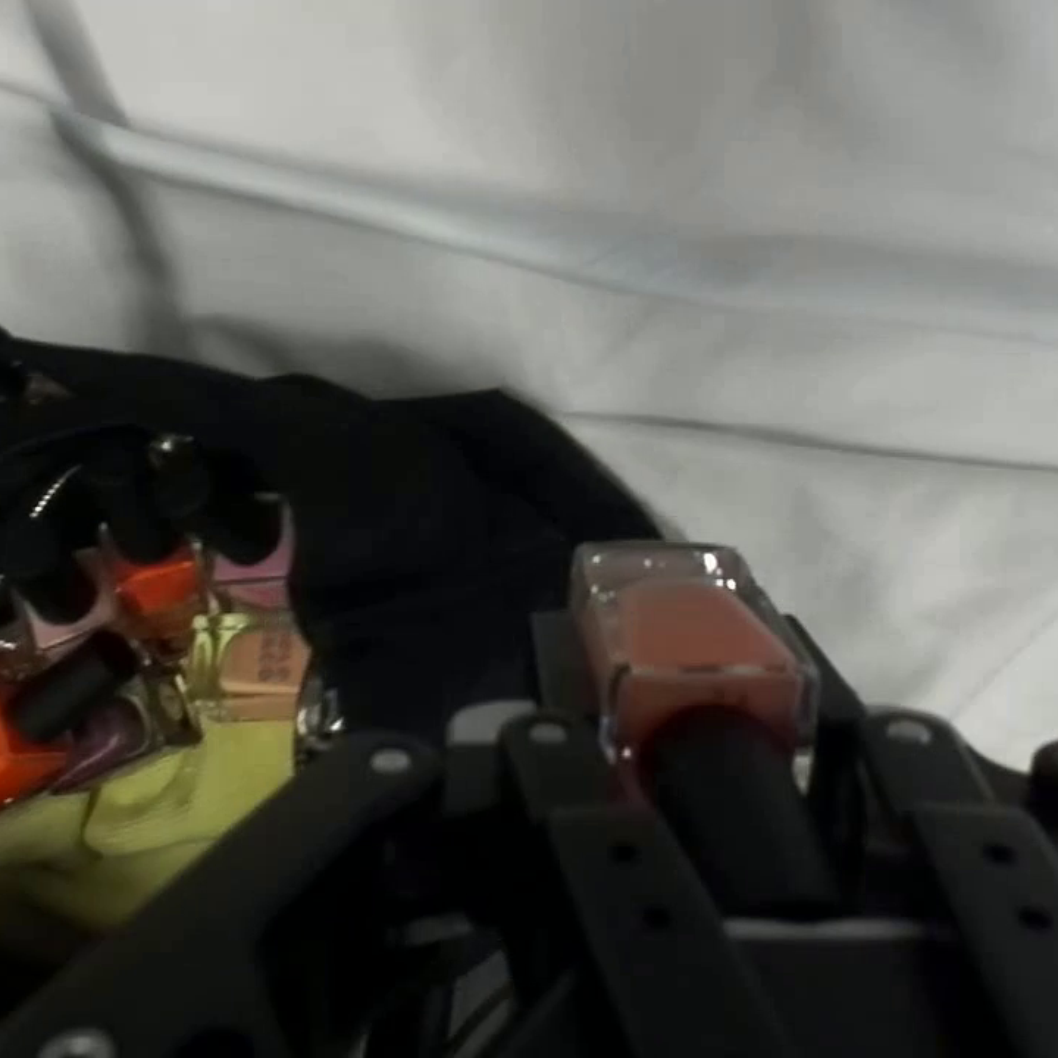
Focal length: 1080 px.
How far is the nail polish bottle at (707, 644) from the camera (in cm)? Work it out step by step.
Actual size ≈ 2.8 cm
Opposite edges: (588, 651), (792, 640)
Size in the image = √((792 − 588)² + (651 − 640)²) = 204 px
Distance = focal length × actual size / size in the image = 1080 × 2.8 / 204 = 14.8 cm
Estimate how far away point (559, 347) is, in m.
0.325
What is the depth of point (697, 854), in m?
0.115
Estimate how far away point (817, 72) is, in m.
0.285
